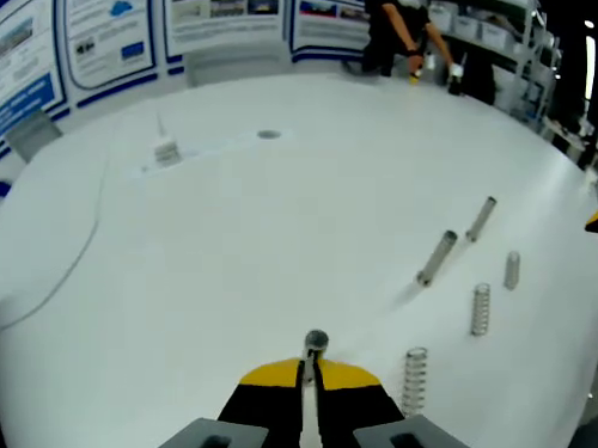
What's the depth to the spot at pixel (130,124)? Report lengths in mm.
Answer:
509 millimetres
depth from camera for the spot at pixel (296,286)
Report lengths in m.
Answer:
0.199 metres
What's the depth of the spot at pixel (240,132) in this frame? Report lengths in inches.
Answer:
16.7 inches
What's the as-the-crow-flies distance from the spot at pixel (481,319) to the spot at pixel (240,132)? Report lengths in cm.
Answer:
44.0 centimetres
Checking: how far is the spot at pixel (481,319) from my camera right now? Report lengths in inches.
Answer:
6.6 inches
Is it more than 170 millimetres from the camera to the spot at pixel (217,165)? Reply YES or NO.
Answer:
YES
